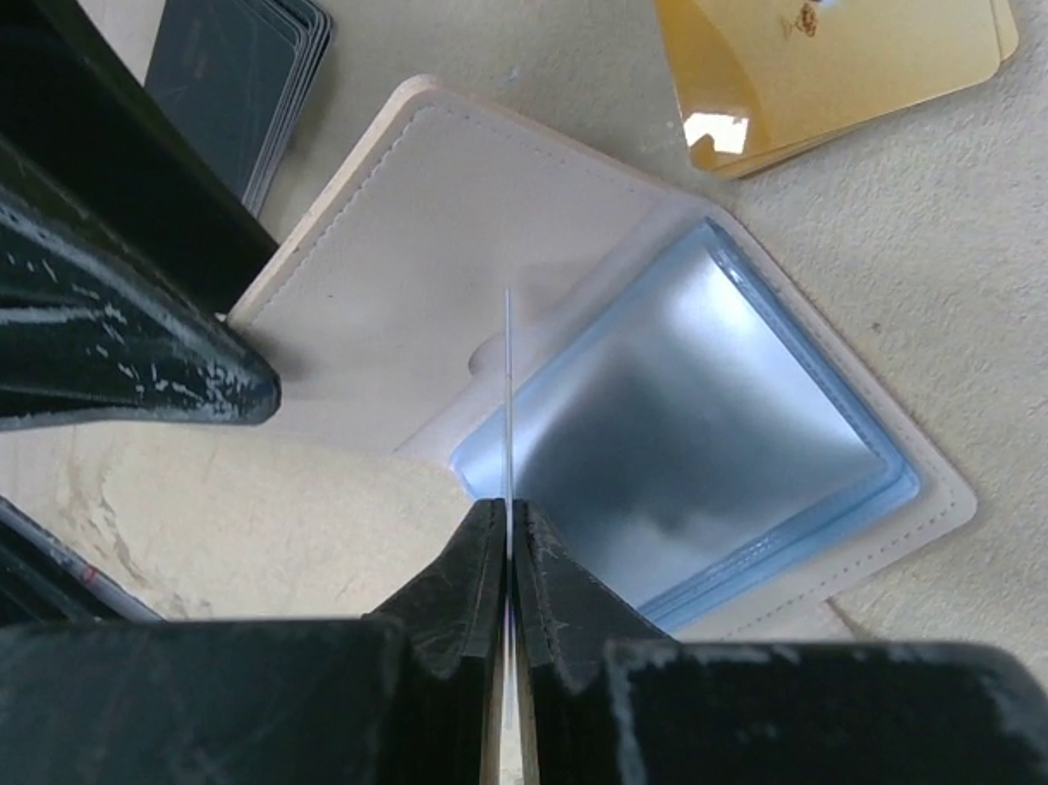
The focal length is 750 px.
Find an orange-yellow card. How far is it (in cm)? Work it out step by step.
Location: (808, 48)
Opposite edges: (670, 68), (997, 68)
Span in pixels = 997 − 670 = 327 px
True span ≈ 5.7 cm
Depth = focal length × true span ÷ span in pixels = 750 × 5.7 ÷ 327 = 13.1 cm
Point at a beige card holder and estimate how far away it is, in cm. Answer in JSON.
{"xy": [473, 206], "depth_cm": 12.5}
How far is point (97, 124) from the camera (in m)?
0.141
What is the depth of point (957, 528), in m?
0.150
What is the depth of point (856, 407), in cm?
15.0
